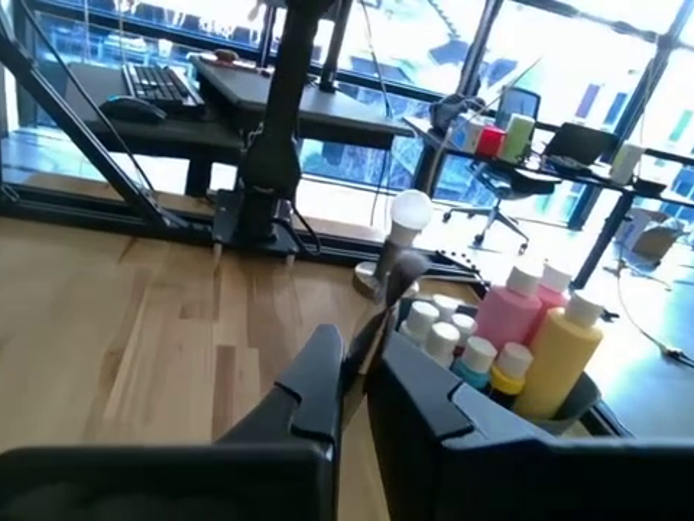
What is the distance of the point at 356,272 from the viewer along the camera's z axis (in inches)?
27.35

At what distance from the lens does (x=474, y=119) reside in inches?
96.03

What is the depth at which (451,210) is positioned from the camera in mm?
3765

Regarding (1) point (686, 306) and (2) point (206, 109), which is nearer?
(2) point (206, 109)

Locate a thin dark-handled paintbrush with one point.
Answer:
[389, 295]

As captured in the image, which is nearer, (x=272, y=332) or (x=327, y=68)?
(x=272, y=332)

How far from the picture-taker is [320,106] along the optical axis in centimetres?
121.8

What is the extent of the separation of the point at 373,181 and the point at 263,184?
3172 mm

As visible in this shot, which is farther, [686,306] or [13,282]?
[686,306]

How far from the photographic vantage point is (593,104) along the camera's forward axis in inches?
151.88

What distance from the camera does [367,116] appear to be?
1.24 metres

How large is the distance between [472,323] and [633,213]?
424.1 centimetres

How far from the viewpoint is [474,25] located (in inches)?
135.29

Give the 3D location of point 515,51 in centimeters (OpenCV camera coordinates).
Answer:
(124.1, -154.8, 355.2)

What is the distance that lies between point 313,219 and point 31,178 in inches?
17.83

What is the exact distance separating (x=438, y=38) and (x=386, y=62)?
1.341 feet

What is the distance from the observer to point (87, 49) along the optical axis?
9.979 ft

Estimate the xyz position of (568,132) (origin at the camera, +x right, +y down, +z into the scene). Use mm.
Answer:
(1221, -707, 2673)
